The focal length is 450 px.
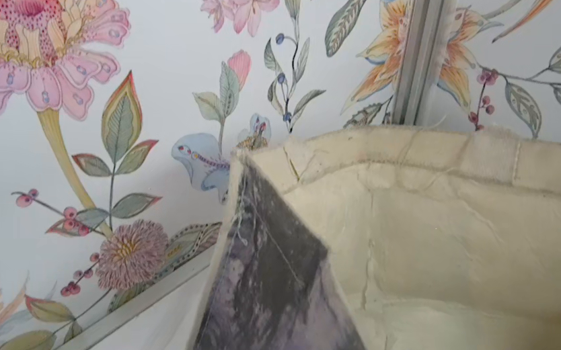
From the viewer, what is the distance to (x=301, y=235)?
0.209m

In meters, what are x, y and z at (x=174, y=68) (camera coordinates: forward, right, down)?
(0.436, -0.104, -0.095)

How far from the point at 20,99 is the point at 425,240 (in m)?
0.335

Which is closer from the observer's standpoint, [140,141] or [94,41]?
[94,41]

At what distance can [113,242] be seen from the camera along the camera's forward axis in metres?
0.473

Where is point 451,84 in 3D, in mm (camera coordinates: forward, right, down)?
(682, 241, -119)

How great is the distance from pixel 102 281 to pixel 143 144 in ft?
0.507

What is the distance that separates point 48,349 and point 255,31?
1.277 ft

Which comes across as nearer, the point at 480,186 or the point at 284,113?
the point at 480,186

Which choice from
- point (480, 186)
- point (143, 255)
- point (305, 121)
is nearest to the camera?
point (480, 186)

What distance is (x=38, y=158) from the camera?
1.241 ft

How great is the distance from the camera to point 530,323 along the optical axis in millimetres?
351

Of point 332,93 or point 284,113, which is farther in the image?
point 332,93

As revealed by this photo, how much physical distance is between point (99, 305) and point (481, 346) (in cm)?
38.5

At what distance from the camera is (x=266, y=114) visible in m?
0.554

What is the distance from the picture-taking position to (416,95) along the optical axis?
70.2 centimetres

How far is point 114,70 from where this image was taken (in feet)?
1.291

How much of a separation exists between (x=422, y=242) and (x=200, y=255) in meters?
0.289

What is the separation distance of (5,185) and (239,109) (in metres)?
0.252

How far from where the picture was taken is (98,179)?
431 mm

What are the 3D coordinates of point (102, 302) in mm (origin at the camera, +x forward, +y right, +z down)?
(492, -203, 136)

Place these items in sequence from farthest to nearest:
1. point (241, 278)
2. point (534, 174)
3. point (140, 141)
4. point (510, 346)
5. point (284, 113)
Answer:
point (284, 113)
point (140, 141)
point (510, 346)
point (534, 174)
point (241, 278)

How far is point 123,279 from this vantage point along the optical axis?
50.1 centimetres
